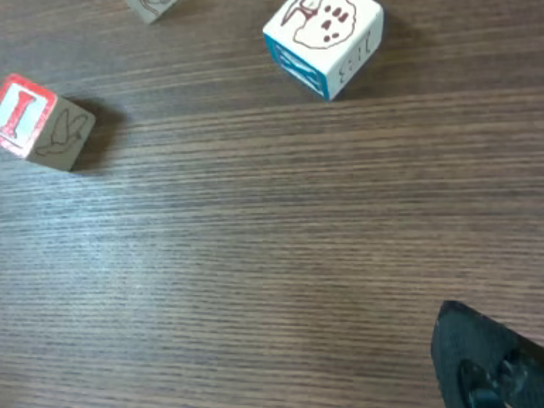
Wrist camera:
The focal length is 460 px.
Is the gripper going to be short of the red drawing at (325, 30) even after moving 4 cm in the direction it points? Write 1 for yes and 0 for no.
1

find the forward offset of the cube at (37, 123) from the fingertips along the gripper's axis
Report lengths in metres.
0.101 m

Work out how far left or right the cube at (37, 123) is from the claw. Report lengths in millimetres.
Left by 72 mm

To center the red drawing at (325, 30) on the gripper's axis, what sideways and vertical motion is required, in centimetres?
Right by 3.8 cm / up by 4.5 cm

